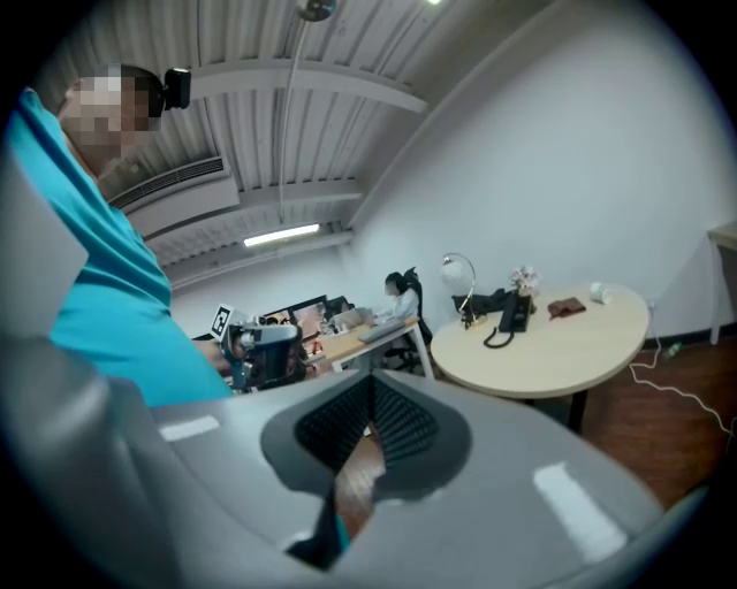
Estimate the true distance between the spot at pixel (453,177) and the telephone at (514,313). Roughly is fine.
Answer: Roughly 1.45m.
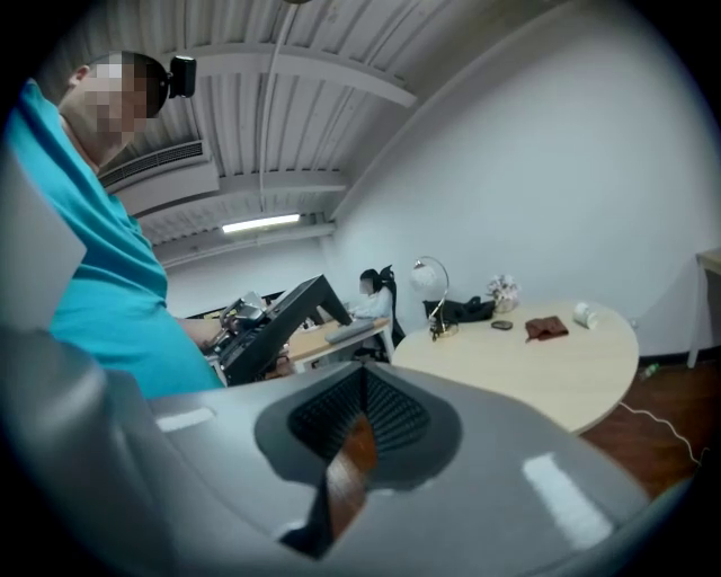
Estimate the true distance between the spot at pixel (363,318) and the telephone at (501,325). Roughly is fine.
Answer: Roughly 1.03m.
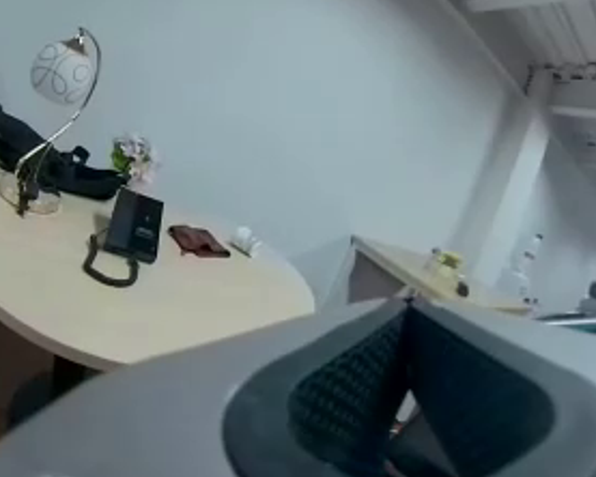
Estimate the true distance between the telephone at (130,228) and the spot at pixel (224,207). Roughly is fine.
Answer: Roughly 1.05m.
